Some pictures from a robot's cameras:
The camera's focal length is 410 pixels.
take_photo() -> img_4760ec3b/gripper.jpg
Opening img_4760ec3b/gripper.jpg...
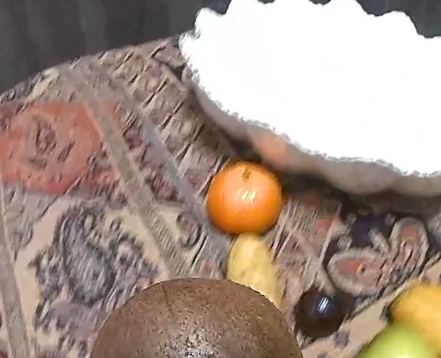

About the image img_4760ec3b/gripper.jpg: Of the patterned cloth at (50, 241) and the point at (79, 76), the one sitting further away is the point at (79, 76).
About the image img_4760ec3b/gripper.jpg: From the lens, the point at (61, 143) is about 12.8 inches away.
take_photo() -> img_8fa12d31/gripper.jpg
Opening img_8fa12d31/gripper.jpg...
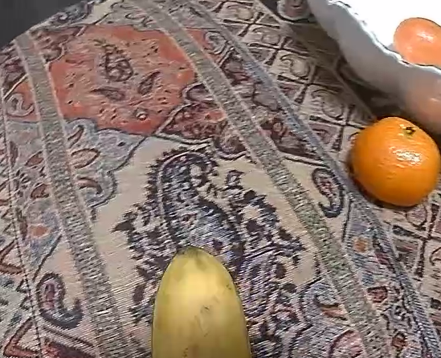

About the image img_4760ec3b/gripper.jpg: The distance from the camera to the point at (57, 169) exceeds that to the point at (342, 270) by 2.2 inches.
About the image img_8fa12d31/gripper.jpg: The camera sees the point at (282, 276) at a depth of 6.8 inches.
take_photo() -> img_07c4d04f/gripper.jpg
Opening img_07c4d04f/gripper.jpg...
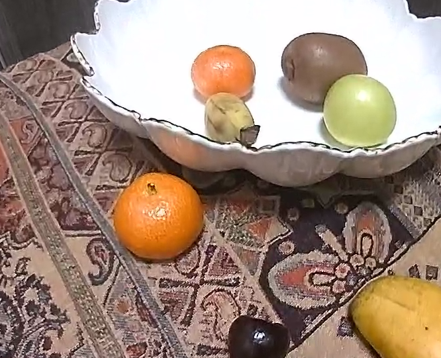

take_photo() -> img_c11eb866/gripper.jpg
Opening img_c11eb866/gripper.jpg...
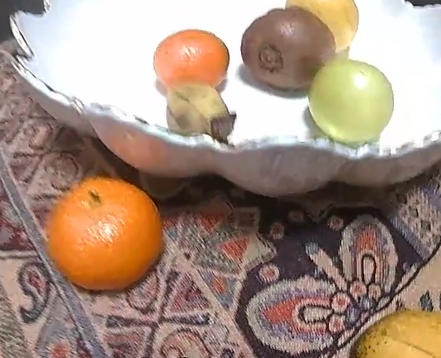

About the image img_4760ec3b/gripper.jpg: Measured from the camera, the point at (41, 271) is 9.3 inches away.
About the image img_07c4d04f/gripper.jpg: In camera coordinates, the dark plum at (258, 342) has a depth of 6.4 inches.
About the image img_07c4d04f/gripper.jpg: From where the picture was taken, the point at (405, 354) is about 6.0 inches away.
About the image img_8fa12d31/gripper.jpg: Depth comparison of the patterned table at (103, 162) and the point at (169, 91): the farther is the point at (169, 91).
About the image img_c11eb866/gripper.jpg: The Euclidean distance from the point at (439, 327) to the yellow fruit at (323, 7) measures 8.6 inches.
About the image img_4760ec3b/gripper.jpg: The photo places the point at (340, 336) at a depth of 8.4 inches.
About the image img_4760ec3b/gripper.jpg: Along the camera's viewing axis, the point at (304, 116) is 14.0 inches out.
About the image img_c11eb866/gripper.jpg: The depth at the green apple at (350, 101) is 7.9 inches.
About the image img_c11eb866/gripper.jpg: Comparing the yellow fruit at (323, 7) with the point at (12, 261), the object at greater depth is the yellow fruit at (323, 7).
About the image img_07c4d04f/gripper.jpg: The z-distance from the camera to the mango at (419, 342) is 5.9 inches.
